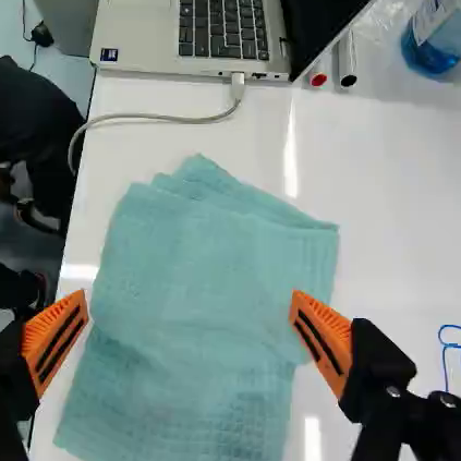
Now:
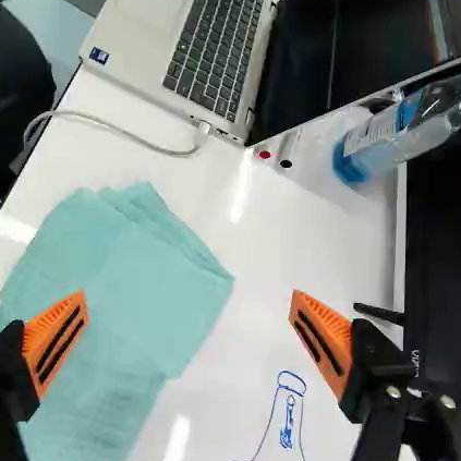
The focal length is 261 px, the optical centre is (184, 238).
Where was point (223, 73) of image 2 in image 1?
[238, 16]
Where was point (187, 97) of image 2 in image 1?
[209, 55]
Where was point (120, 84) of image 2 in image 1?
[137, 73]
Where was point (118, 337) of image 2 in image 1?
[224, 328]
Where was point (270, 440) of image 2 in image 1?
hidden
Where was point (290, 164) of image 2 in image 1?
[354, 78]
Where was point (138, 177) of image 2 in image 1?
[187, 156]
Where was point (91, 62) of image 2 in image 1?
[103, 64]
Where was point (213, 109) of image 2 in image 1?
[240, 56]
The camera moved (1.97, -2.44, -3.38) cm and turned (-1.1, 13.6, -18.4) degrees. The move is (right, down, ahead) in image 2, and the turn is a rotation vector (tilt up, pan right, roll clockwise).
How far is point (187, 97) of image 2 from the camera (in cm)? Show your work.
Same point in image 1: (209, 55)
Lens distortion: small
Without the rotation = (209, 55) rotated by (1.1, -13.6, 18.4) degrees = (205, 59)
Parallax in y = 59 − 97 = -38 px
Pixels from centre = 59 − 238 = -179 px
Depth = (focal length × move down − pixels from centre × move ahead) ÷ parallax = (261 × (-2.44) − (-179) × (-3.38)) ÷ (-38) = (-636.84 − 605.02) ÷ (-38) = -1241.86 ÷ (-38) = 32.7 cm
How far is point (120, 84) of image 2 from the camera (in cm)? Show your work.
Same point in image 1: (137, 73)
Lens distortion: small
Without the rotation = (137, 73) rotated by (1.1, -13.6, 18.4) degrees = (130, 41)
Parallax in y = 41 − 84 = -43 px
Pixels from centre = 41 − 238 = -197 px
Depth = (focal length × move down − pixels from centre × move ahead) ÷ parallax = (261 × (-2.44) − (-197) × (-3.38)) ÷ (-43) = (-636.84 − 665.86) ÷ (-43) = -1302.7 ÷ (-43) = 30.3 cm
